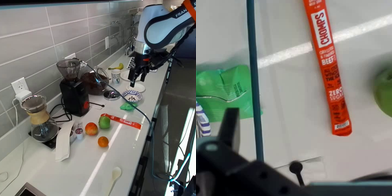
> Please identify which of the spot at pixel (232,7) and the spot at pixel (212,172) is nearest the camera.
[A] the spot at pixel (212,172) [B] the spot at pixel (232,7)
A
> The spot at pixel (329,125) or the spot at pixel (218,163): which one is farther away from the camera?
[A] the spot at pixel (329,125) [B] the spot at pixel (218,163)
A
> I'd like the distance from the camera to the spot at pixel (361,43).
[A] 40 centimetres [B] 212 centimetres [C] 122 centimetres [D] 70 centimetres
A
> What's the 3D distance the spot at pixel (380,36) to the spot at pixel (234,20)?
[A] 10 centimetres [B] 19 centimetres
B
> Check whether the distance from the camera to the spot at pixel (380,36) is below 90 centimetres.
[A] Yes [B] No
A
> Is the spot at pixel (234,20) at less than 15 centimetres from the camera?
[A] Yes [B] No
B
> What is the true 3D distance from the spot at pixel (232,7) to the spot at pixel (329,125)?
[A] 40 centimetres [B] 13 centimetres [C] 23 centimetres
C
